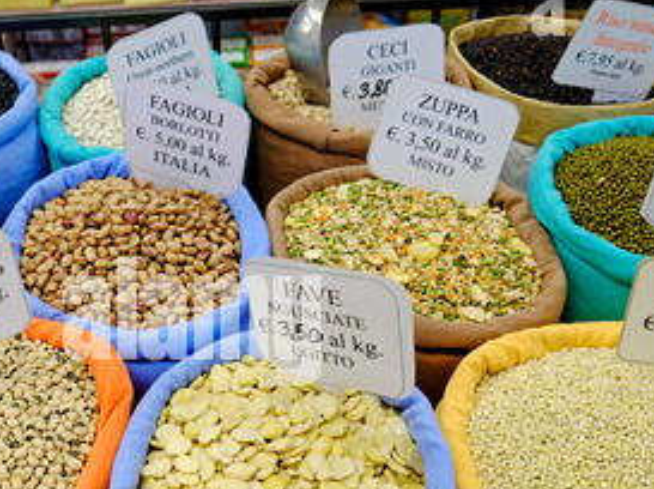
Operator: How far into the scene is the burlap sack of beans at (437,331), counting from the camera? No need to be exact.
Robot: Estimated at 87 centimetres.
